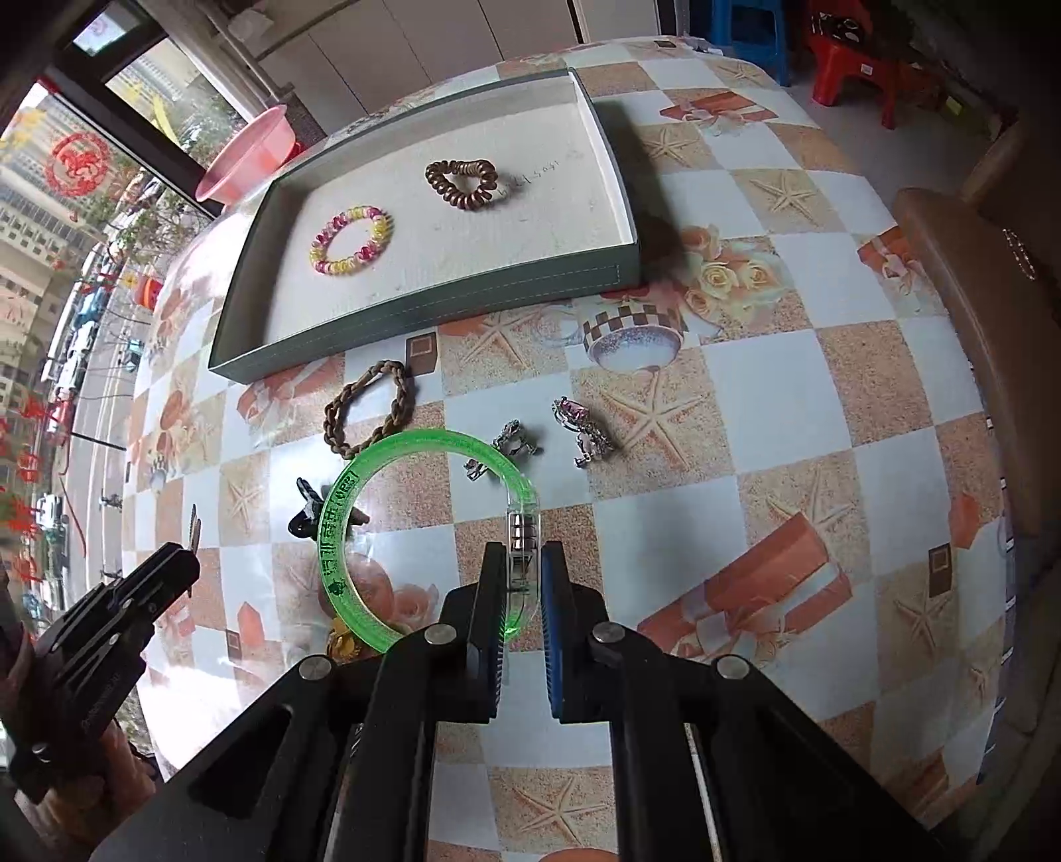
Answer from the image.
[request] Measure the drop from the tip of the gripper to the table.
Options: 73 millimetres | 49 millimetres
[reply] 49 millimetres
